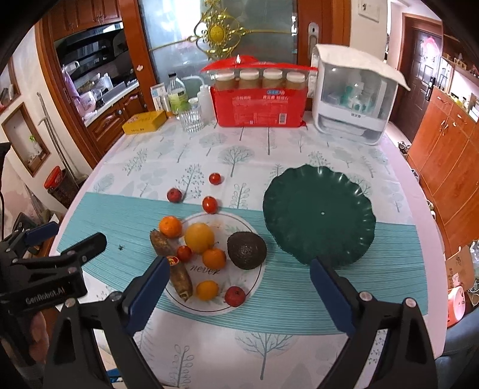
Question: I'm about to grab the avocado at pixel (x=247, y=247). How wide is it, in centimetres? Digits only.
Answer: 6.1

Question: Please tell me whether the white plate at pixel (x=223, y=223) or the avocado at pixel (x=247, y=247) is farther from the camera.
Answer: white plate

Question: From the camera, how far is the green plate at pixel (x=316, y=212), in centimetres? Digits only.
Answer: 34.5

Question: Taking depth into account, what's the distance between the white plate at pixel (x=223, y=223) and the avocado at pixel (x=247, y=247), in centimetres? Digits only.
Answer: 10.0

